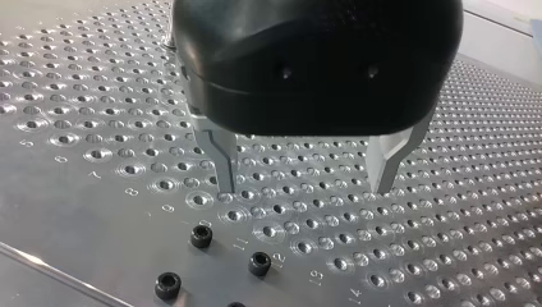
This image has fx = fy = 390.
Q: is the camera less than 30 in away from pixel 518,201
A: yep
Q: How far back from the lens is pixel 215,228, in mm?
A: Its depth is about 193 mm.
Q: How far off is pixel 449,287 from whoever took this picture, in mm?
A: 210 mm from the camera.
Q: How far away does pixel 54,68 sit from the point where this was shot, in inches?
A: I'd estimate 10.3 in.
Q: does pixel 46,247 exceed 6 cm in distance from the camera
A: yep
